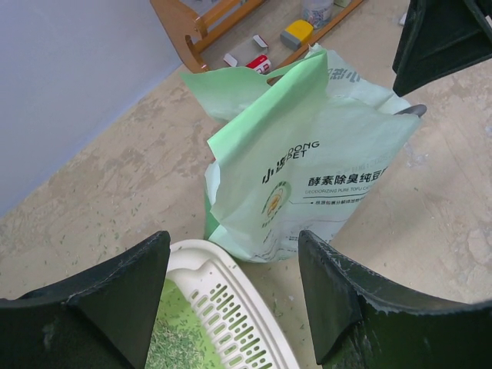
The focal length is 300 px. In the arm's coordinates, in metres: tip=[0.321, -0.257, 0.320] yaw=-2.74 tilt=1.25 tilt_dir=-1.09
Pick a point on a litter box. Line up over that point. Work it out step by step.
Litter box: at (247, 337)
Where the gripper would land: (291, 289)
Offset right in the image: about -0.043 m
Offset up in the image: about -0.057 m
Image right, in the arm's axes = (cos(yaw), sin(yaw)) = (cos(-2.74), sin(-2.74)) = (-0.920, -0.391)
Image up, in the arm's axes = (-sin(yaw), cos(yaw)) = (0.391, -0.920)
Move = offset right * image right + offset up * image up = -0.043 * (-0.920, -0.391) + (-0.057) * (0.391, -0.920) = (0.017, 0.069) m
New position = tip + move = (0.321, -0.257) + (0.017, 0.069) = (0.338, -0.188) m
Distance to move = sqrt(0.017^2 + 0.069^2) = 0.071 m
Lined up to begin with (within 0.02 m)? 0.071 >= 0.02, so no
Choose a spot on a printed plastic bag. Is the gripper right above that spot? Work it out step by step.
Printed plastic bag: at (306, 142)
Where the gripper would land: (291, 289)
Offset right in the image: about 0.039 m
Offset up in the image: about 0.095 m
Image right, in the arm's axes = (cos(yaw), sin(yaw)) = (cos(-2.74), sin(-2.74)) = (-0.920, -0.391)
Image up, in the arm's axes = (-sin(yaw), cos(yaw)) = (0.391, -0.920)
Move = offset right * image right + offset up * image up = 0.039 * (-0.920, -0.391) + 0.095 * (0.391, -0.920) = (0.001, -0.103) m
New position = tip + move = (0.321, -0.257) + (0.001, -0.103) = (0.322, -0.360) m
Distance to move = sqrt(0.001^2 + (-0.103)^2) = 0.103 m
Lined up (within 0.02 m)? 0.103 >= 0.02, so no
